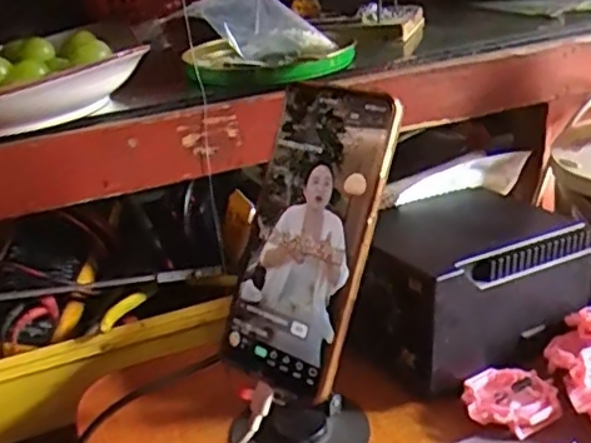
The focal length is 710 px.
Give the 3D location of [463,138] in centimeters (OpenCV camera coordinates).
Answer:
(18.7, -9.3, 80.0)

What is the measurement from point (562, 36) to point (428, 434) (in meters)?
0.355

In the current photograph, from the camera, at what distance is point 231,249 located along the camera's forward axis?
609 mm

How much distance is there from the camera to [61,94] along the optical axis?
419 mm

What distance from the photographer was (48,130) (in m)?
0.440

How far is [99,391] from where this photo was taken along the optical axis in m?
0.495

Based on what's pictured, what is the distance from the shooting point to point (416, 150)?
0.883 m

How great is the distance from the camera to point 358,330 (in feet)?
1.577

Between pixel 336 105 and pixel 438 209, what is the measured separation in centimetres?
19.1

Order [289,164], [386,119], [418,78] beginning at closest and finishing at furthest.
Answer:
[386,119], [289,164], [418,78]

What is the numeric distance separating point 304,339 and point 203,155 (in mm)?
172

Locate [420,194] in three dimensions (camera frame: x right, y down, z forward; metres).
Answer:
(0.093, -0.020, 0.537)

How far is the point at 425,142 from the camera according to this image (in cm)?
88.7

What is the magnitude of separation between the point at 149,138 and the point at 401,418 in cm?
24.0

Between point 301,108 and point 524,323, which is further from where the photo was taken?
point 524,323

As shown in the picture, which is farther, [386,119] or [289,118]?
[289,118]

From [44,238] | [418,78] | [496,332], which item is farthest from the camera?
[44,238]

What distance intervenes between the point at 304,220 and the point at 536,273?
0.165 meters

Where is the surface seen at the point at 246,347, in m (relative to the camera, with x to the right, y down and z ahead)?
(-0.028, 0.072, 0.405)

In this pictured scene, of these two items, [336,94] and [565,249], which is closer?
[336,94]

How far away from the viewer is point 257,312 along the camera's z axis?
1.299 ft

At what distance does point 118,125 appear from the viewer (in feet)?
1.515

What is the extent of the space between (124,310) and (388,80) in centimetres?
27.9
